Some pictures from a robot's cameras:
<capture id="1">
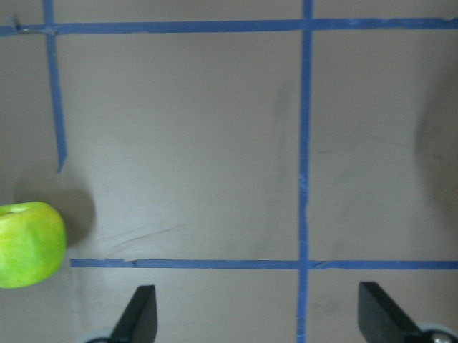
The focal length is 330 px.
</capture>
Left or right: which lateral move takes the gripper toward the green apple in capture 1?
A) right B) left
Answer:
B
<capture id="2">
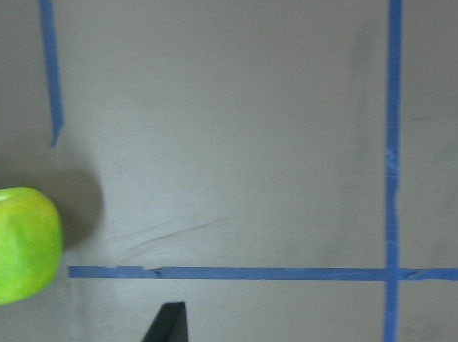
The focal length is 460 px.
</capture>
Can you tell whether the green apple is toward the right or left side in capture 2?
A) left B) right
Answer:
A
